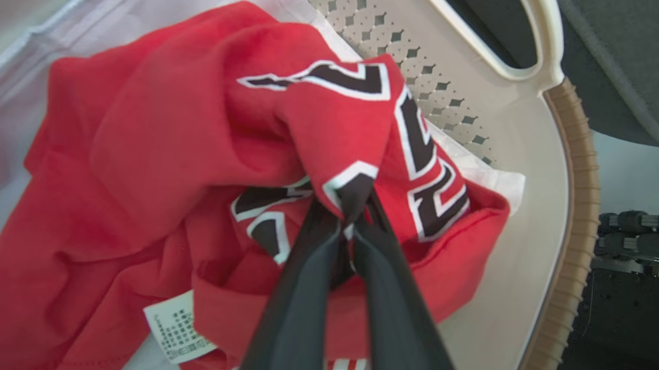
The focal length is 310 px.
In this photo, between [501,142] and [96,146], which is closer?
[96,146]

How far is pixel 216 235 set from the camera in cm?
12.3

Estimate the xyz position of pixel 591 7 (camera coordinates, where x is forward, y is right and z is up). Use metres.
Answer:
(0.183, 0.171, 0.116)

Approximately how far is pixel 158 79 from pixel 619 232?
1.309 ft

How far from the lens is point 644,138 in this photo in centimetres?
23.7

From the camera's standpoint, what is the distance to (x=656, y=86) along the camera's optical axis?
0.20m

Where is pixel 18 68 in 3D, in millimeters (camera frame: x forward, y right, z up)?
(105, -111, 41)

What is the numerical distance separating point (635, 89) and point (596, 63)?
3.3 cm

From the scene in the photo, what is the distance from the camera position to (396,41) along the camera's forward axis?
165 mm

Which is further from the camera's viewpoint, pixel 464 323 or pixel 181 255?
pixel 464 323

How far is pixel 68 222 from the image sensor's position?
0.398 ft

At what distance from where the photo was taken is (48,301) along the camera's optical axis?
12.2cm

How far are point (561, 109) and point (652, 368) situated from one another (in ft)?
0.87

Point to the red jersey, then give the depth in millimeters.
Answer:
(184, 139), 97 millimeters

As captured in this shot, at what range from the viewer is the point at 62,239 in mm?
121

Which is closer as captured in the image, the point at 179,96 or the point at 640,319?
the point at 179,96

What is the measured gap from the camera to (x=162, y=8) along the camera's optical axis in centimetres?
13.3

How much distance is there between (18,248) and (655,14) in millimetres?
342
